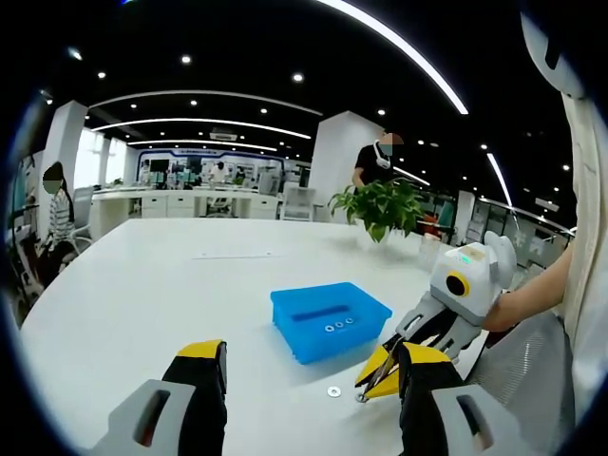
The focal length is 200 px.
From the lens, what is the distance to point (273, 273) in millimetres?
493

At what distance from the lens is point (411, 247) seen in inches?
43.02

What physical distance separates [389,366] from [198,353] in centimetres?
16.8

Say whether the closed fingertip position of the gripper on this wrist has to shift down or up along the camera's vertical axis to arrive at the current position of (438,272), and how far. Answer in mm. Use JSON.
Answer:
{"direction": "up", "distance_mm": 36}

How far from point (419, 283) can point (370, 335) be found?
376 mm

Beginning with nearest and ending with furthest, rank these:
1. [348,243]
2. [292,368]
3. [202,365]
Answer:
[202,365] < [292,368] < [348,243]

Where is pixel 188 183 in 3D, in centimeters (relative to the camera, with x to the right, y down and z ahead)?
(-343.3, -174.4, 444.9)

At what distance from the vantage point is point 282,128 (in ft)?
14.280

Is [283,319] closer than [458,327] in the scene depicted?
No

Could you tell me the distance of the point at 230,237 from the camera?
2.331 feet

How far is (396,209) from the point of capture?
718 millimetres

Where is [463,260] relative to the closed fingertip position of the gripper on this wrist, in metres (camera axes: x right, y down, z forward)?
(0.125, -0.047, 0.024)

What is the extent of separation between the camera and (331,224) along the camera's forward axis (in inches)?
52.71

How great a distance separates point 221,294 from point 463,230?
645.5 cm

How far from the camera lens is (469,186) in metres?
4.190

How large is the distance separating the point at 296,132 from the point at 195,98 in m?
2.718

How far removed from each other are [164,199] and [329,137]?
115.63 inches

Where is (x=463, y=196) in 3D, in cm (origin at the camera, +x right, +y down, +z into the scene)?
(452.0, -158.6, 475.5)

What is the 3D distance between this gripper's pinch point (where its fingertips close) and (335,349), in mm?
164

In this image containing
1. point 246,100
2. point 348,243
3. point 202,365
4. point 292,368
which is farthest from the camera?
point 246,100

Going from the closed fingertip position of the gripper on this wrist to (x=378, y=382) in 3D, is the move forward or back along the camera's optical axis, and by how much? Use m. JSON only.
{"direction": "forward", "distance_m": 0.037}

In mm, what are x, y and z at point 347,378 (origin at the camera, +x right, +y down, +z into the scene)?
(42, 170, 219)

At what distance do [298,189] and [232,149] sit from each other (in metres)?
3.206

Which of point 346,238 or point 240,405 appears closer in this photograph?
point 240,405

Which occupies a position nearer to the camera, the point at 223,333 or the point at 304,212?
the point at 223,333

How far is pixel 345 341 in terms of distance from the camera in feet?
0.851

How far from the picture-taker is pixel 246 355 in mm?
230
